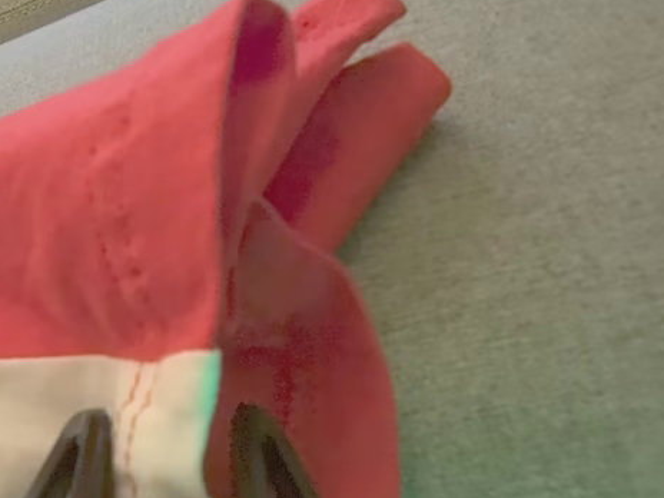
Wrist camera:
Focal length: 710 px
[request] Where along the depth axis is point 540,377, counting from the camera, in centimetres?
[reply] About 12.6 centimetres.
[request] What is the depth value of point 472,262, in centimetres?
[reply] About 14.6 centimetres.
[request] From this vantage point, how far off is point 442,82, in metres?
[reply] About 0.179 metres.
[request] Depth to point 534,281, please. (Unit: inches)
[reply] About 5.5 inches.
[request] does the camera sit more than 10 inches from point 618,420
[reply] No.
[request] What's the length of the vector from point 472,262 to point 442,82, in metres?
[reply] About 0.051 metres.
